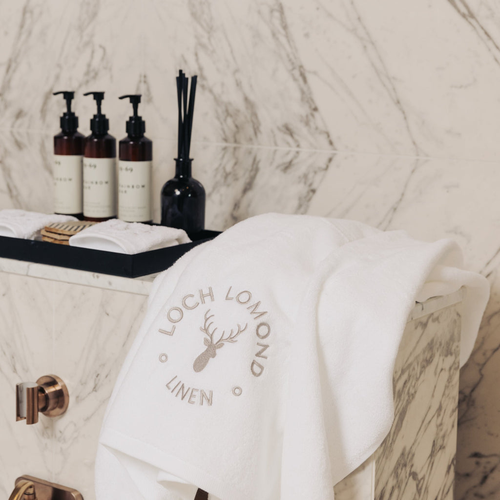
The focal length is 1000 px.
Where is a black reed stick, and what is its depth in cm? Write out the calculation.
Pixel: (185, 113)
Opposite edges: (182, 70), (184, 159)
Apparent span = sqrt((184 - 182)^2 + (159 - 70)^2) = 89 px
Actual span: about 13.8 cm
Depth = focal length * actual span / apparent span = 1000 * 13.8 / 89 = 155.1 cm
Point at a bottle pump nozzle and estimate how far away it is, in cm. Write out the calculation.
Pixel: (135, 120)
Opposite edges: (132, 94), (137, 136)
Apparent span = sqrt((137 - 132)^2 + (136 - 94)^2) = 42 px
Actual span: about 6.7 cm
Depth = focal length * actual span / apparent span = 1000 * 6.7 / 42 = 159.5 cm
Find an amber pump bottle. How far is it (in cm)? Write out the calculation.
Pixel: (99, 168)
Opposite edges: (99, 92), (99, 221)
Apparent span = 221 - 92 = 129 px
Actual span: about 20.7 cm
Depth = focal length * actual span / apparent span = 1000 * 20.7 / 129 = 160.5 cm
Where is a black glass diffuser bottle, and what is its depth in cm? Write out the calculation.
Pixel: (184, 183)
Opposite edges: (182, 72), (182, 228)
Apparent span = 228 - 72 = 156 px
Actual span: about 24.2 cm
Depth = focal length * actual span / apparent span = 1000 * 24.2 / 156 = 155.1 cm
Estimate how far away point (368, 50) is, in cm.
153.6
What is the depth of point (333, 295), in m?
1.192
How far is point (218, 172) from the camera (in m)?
1.687
